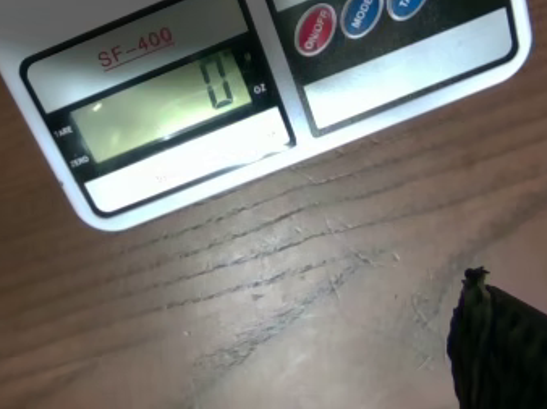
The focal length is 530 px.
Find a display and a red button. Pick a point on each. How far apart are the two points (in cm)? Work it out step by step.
Display: pixel (199, 91), depth ≈ 15.7 cm
Red button: pixel (314, 28), depth ≈ 15.3 cm
Difference across the image ≈ 3.8 cm
Depth difference = 15.7 - 15.3 = 0.4 cm
Straight-line distance = √(difference across the image² + depth difference²) = √(3.8² + 0.4²) = 3.8 cm
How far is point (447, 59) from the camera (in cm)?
15.9
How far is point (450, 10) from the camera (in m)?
0.154
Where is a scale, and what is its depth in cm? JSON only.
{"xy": [222, 31], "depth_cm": 15.2}
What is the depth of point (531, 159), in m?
0.183
